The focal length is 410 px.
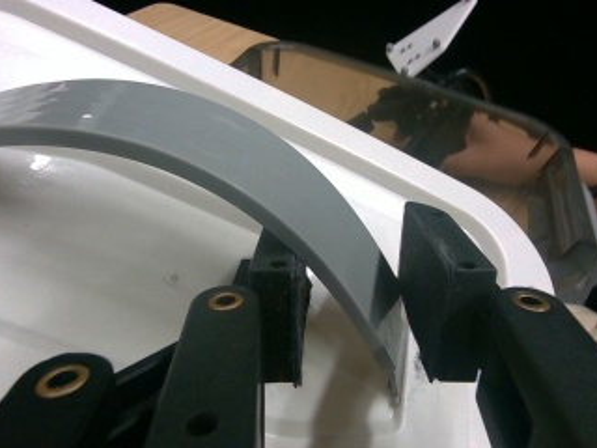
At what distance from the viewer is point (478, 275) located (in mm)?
72

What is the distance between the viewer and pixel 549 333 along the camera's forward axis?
0.059 metres

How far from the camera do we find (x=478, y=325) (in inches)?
2.95

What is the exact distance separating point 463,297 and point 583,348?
2.1 centimetres

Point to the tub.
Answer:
(575, 224)

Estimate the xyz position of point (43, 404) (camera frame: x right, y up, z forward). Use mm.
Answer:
(-31, -22, 50)

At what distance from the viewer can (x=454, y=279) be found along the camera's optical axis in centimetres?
7.3

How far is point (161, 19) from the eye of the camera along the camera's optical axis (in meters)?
0.617

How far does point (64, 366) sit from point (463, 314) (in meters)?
0.066

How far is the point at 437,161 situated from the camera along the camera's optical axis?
38.6 cm

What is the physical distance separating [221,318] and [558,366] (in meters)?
0.049

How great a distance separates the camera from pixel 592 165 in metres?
0.401

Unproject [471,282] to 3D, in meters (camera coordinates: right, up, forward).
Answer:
(0.032, -0.011, 0.073)

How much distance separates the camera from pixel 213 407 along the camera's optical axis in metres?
0.049

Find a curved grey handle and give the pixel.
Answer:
(204, 152)
